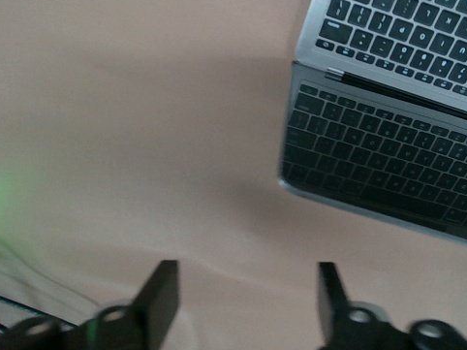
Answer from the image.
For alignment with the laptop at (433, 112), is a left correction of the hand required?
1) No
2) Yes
1

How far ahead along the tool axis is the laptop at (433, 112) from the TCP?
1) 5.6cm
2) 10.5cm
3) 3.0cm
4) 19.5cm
4

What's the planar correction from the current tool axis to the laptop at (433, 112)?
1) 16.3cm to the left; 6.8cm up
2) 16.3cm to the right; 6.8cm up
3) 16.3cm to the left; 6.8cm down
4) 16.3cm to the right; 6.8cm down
2

